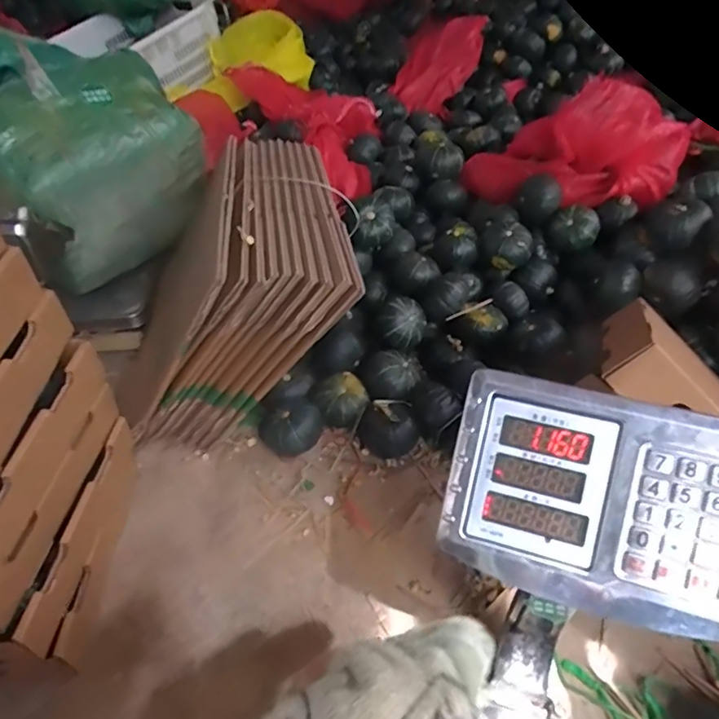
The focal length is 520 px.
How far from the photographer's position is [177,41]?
170.4 centimetres

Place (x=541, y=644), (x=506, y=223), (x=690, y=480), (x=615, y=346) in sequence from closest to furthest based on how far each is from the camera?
(x=690, y=480) < (x=541, y=644) < (x=615, y=346) < (x=506, y=223)

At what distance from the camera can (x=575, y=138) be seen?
103.6 centimetres

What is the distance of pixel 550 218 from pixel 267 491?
74.7 centimetres

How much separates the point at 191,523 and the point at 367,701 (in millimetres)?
586

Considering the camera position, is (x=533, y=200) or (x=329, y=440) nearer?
(x=329, y=440)

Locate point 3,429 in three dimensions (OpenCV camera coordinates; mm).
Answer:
(-356, 70, 524)

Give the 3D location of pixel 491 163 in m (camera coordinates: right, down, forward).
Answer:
(0.305, -0.451, 1.206)

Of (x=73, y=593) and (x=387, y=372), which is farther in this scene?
(x=387, y=372)

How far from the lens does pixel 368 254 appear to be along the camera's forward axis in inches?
43.35

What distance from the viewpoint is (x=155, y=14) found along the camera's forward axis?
1914mm

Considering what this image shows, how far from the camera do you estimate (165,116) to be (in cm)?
96.2

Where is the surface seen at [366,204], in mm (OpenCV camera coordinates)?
(14, -308, 1041)

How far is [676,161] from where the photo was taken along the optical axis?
99.0cm

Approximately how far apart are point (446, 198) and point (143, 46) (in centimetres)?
114.9

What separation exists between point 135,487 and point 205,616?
0.223m

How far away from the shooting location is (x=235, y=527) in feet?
2.530

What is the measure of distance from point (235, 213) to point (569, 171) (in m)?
0.686

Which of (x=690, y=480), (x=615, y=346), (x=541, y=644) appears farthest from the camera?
(x=615, y=346)

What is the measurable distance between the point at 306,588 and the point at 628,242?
2.681ft

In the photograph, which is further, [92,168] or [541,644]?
[92,168]

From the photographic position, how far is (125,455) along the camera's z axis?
75.8cm

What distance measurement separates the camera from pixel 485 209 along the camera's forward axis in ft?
3.739
